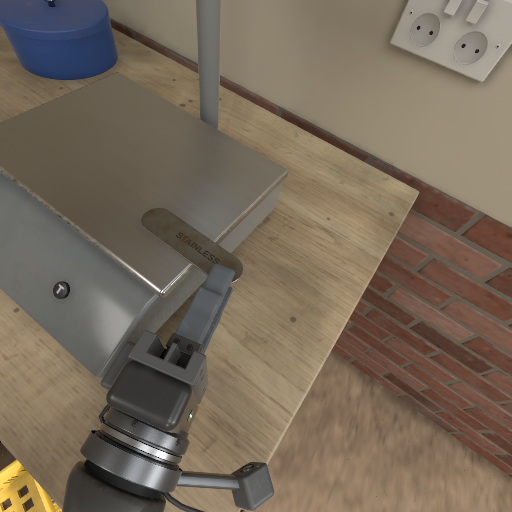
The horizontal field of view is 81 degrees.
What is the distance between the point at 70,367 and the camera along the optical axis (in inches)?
12.91

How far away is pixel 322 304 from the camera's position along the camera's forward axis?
0.41 m

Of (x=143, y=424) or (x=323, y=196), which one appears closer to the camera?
(x=143, y=424)

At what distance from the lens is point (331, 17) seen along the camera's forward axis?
48.4 centimetres

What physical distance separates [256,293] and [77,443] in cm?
24.7

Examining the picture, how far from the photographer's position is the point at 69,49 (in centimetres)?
56.3

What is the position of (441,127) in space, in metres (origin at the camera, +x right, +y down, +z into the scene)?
(0.309, -0.214, 0.496)

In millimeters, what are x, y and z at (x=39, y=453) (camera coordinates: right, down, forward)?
(-208, 189, 285)

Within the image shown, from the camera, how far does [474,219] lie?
1.864 ft

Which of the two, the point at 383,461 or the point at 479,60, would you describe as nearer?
the point at 479,60

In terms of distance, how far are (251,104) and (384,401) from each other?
3.961 ft

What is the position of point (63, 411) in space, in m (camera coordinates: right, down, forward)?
(-0.198, 0.160, 0.306)

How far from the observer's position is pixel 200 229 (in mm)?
319

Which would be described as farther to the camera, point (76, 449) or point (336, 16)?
point (336, 16)

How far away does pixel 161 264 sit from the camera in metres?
0.29

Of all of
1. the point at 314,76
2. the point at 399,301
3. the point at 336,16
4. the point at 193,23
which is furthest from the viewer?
the point at 399,301

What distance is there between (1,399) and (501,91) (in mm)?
728

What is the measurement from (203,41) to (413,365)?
1.08 m

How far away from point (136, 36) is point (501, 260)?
99.2 centimetres

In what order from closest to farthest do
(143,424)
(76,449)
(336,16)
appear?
(143,424), (76,449), (336,16)

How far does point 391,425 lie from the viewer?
1.17 metres

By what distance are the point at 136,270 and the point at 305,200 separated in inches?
12.50

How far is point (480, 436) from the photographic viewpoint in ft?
3.46
